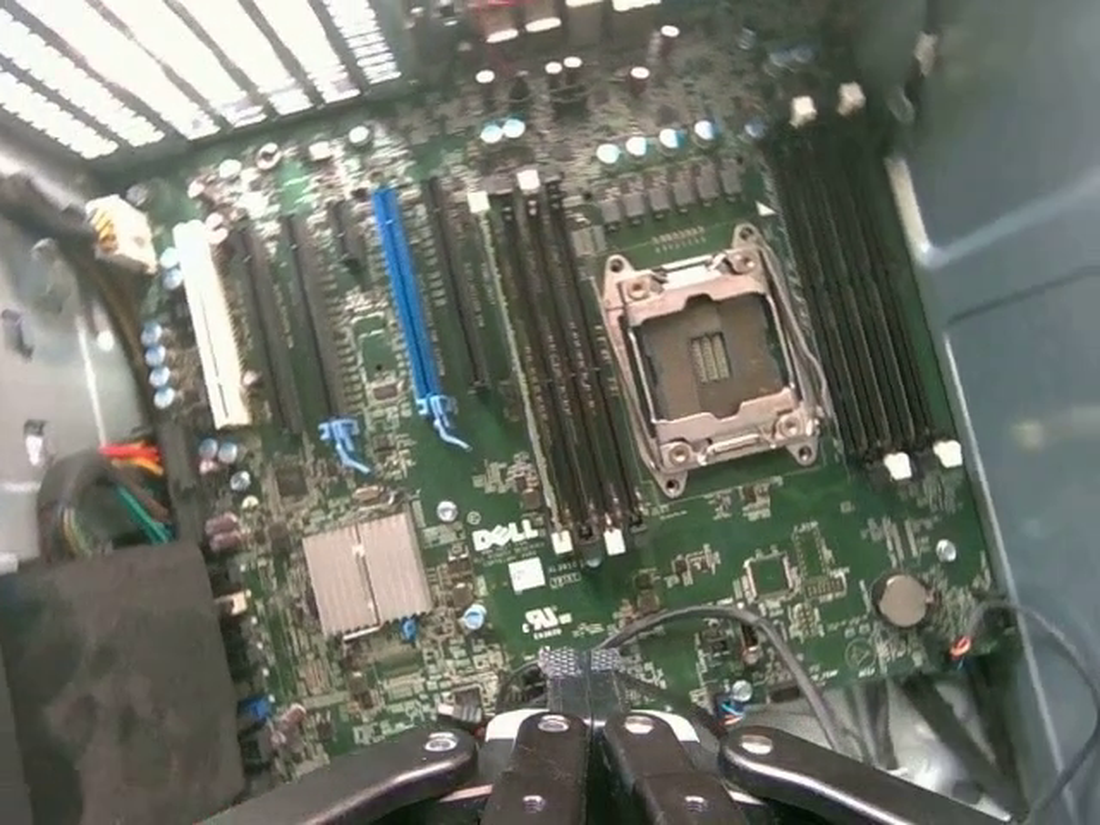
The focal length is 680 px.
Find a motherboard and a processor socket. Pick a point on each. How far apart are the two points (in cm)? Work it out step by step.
Motherboard: at (540, 351), depth ~ 28.1 cm
Processor socket: at (715, 360), depth ~ 28.0 cm
Offset in the image plane ~ 7.3 cm
Depth offset = 28.1 - 28.0 = 0.1 cm
Distance = sqrt(offset in the image plane**2 + depth offset**2) = sqrt(7.3**2 + 0.1**2) = 7.3 cm
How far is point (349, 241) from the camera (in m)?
0.28
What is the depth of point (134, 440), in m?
0.26
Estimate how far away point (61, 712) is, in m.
0.18
